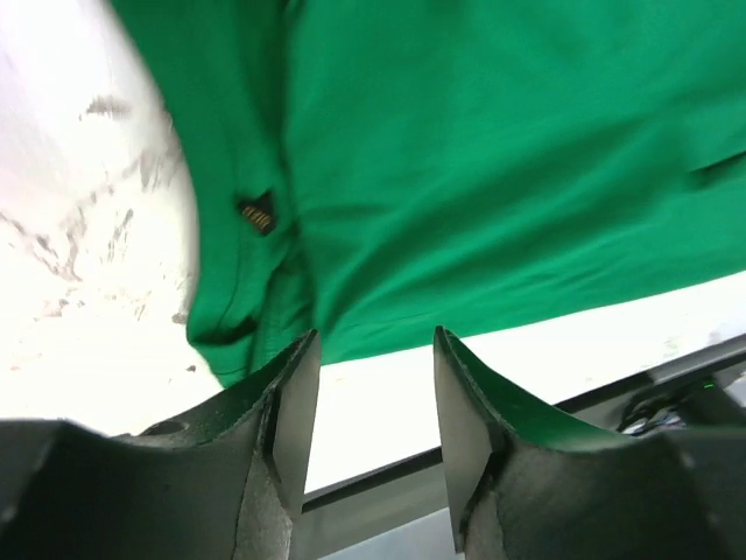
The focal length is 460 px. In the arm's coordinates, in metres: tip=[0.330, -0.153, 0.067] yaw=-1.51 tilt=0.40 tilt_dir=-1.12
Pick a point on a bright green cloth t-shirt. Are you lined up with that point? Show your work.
Bright green cloth t-shirt: pixel (470, 166)
Where the gripper would land: (329, 248)
Gap right in the image ≈ 0.061 m
Gap up in the image ≈ 0.025 m
Image right, in the arm's axes = (cos(yaw), sin(yaw)) = (cos(-1.51), sin(-1.51)) = (0.061, -0.998)
Image up, in the arm's axes = (-sin(yaw), cos(yaw)) = (0.998, 0.061)
Move = gap right × image right + gap up × image up = 0.061 × (0.061, -0.998) + 0.025 × (0.998, 0.061) = (0.029, -0.059) m
Goal = tip + move = (0.330, -0.153) + (0.029, -0.059) = (0.359, -0.212) m
Length of the move = √(0.029² + (-0.059)²) = 0.066 m
Lined up (within 0.02 m)? 0.066 ≥ 0.02, so no
